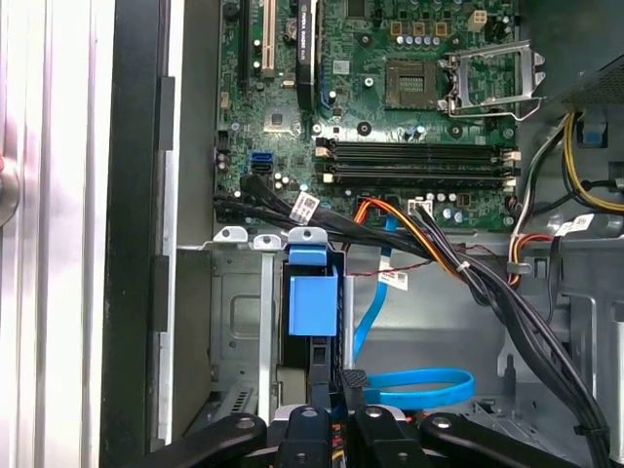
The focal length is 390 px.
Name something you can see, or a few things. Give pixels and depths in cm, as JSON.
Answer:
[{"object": "disk", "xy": [312, 316], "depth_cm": 17.0}, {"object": "cage", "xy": [238, 322], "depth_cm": 32.5}]

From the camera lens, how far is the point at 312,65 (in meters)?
0.249

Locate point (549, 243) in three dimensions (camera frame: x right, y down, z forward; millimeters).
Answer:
(163, 3, 260)

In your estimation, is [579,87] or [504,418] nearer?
[579,87]

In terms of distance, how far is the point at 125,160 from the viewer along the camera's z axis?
15.6 centimetres

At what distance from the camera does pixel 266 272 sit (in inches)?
6.85

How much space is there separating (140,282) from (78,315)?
0.741 ft

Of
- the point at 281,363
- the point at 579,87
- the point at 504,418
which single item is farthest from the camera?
the point at 504,418

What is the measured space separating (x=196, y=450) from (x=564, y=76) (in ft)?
1.036

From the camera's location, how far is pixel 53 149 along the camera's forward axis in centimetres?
33.6

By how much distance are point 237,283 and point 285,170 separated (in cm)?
10.2

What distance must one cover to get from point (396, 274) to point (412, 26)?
20.8cm

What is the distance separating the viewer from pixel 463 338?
1.072 feet

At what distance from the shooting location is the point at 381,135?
1.034ft

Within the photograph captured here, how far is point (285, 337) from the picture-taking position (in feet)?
0.573

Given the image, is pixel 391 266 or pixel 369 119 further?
pixel 369 119

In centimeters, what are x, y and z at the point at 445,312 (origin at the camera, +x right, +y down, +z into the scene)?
(11.5, 6.3, 32.8)

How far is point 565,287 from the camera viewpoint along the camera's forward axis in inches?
9.91
